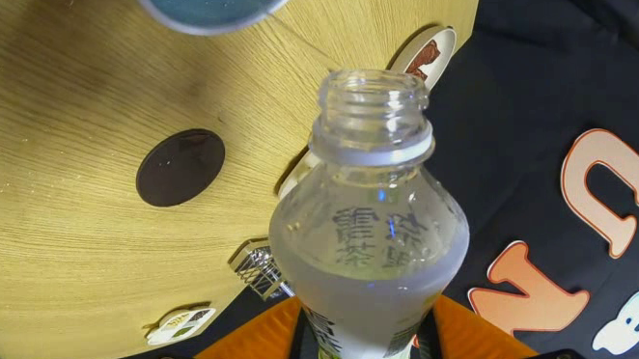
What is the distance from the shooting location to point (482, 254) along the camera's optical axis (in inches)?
23.36

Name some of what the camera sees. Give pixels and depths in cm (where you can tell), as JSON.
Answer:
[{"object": "dark round coaster", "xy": [180, 166], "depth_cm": 29.0}, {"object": "wooden table", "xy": [31, 119]}, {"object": "clear plastic bottle", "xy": [368, 227]}]

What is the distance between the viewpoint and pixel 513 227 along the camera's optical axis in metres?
0.587

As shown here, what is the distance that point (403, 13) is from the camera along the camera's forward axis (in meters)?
0.347

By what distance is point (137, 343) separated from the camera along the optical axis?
547 millimetres

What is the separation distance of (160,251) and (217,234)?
0.375 ft

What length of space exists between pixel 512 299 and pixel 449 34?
0.632 meters

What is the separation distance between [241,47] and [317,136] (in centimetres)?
19.5

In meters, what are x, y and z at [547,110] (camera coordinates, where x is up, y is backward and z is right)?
(0.191, -0.614, 0.556)

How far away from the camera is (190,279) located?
0.531 metres

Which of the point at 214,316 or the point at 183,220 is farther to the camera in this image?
the point at 214,316

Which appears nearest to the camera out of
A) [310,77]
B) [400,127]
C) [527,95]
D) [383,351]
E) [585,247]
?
[400,127]

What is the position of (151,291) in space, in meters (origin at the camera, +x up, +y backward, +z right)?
(-0.213, -0.440, -0.285)

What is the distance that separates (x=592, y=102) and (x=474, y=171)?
428mm

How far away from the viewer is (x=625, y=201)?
51.2 centimetres

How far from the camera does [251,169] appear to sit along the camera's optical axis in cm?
40.5

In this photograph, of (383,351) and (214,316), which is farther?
(214,316)

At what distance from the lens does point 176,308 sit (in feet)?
1.856
